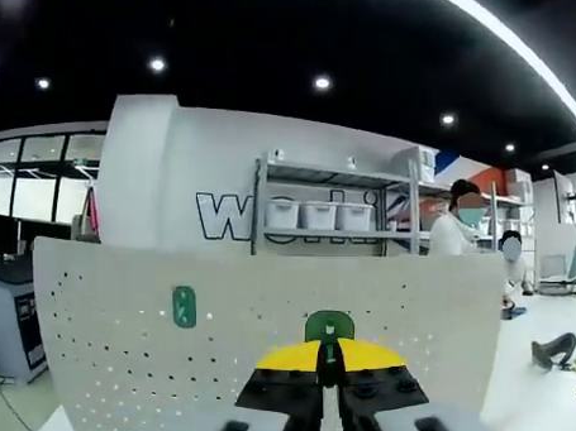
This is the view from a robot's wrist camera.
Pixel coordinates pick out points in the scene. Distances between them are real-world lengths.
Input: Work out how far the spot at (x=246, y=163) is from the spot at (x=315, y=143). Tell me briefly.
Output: Close to 0.84 meters.
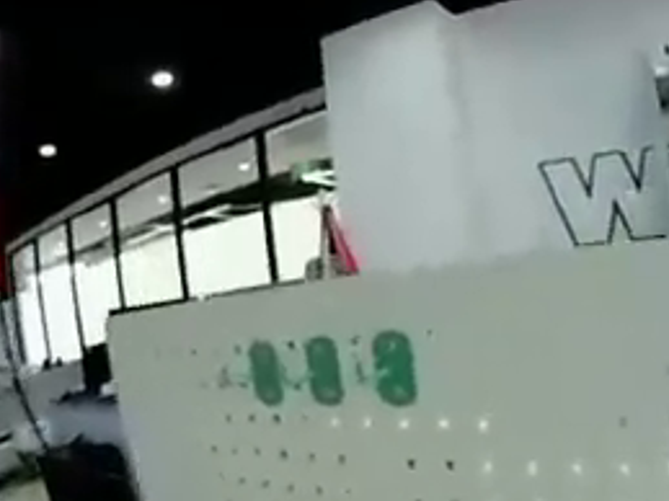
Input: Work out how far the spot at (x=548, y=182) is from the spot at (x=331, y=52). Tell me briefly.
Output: Close to 1.41 meters.
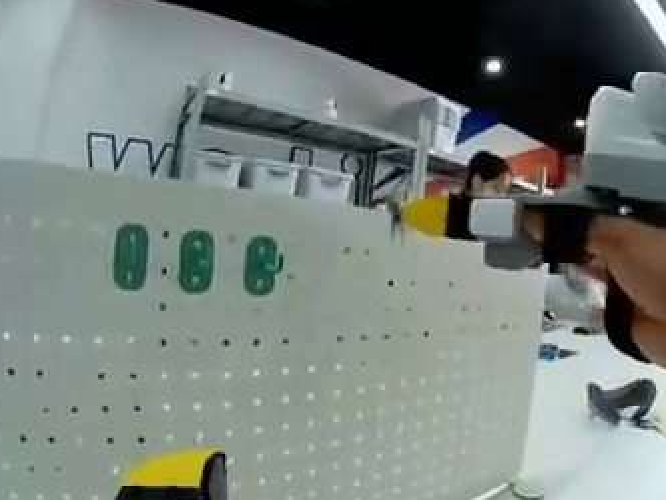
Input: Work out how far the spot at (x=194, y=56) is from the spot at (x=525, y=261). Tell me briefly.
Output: Close to 2.89 meters.
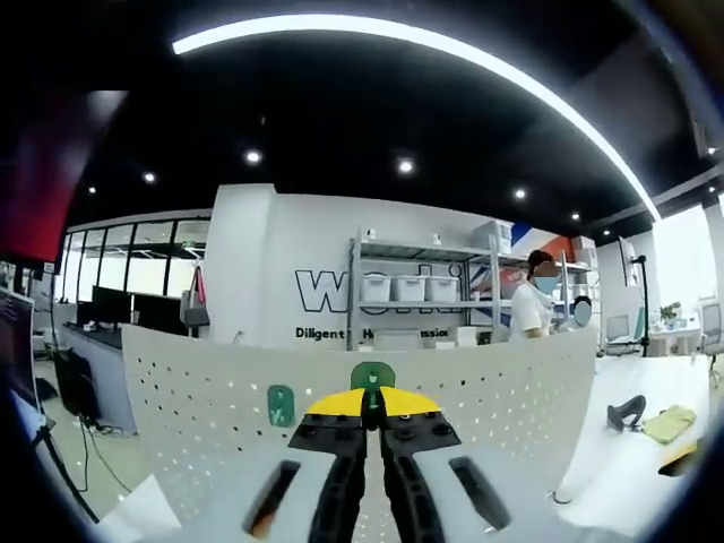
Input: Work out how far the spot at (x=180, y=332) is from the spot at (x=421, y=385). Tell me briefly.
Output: Close to 3.44 meters.
